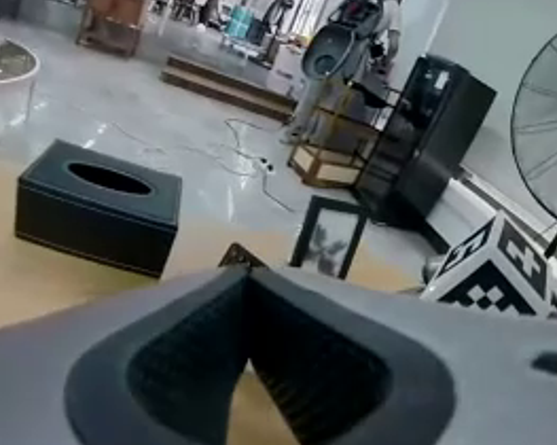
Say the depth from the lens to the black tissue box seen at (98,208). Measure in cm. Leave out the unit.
36.0
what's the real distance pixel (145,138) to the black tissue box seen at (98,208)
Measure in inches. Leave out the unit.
59.3
